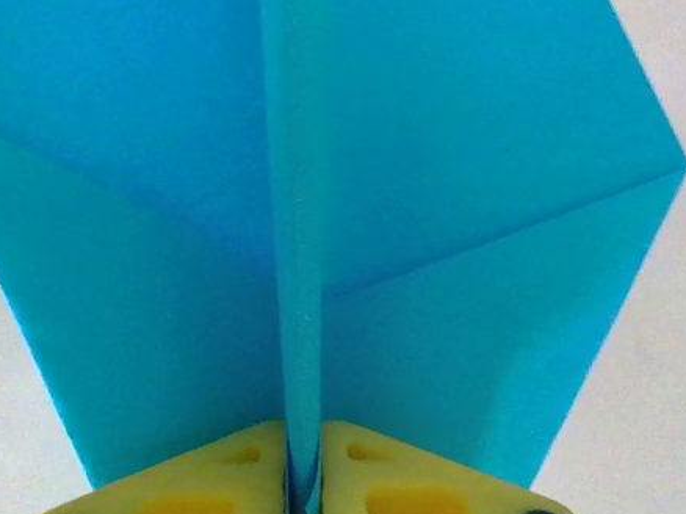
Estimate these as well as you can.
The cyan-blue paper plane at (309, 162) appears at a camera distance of 86 mm.
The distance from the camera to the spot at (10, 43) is 82 mm.
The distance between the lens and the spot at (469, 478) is 74 mm.
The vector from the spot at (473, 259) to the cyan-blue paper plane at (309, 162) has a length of 29 mm.
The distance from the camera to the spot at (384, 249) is 91 mm.
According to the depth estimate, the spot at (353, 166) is 89 mm from the camera.
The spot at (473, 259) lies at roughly 94 mm from the camera.
